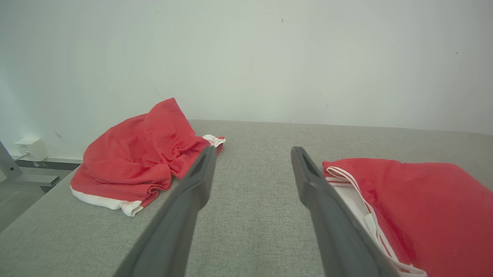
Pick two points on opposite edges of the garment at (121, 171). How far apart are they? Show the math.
Actual size ≈ 20.8 cm
Endpoints: (83, 200), (188, 122)
Size in pixels = sqrt((188 - 83)^2 + (200 - 122)^2) = 131 px
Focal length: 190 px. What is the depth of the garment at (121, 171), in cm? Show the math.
Distance from the camera = focal length * actual size / size in pixels = 190 * 20.8 / 131 = 30.2 cm
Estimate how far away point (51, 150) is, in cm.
75.9
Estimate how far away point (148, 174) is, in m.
0.25
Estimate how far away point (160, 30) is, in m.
0.55
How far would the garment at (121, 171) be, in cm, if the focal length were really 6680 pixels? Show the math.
Distance from the camera = focal length * actual size / size in pixels = 6680 * 20.8 / 131 = 1060.6 cm
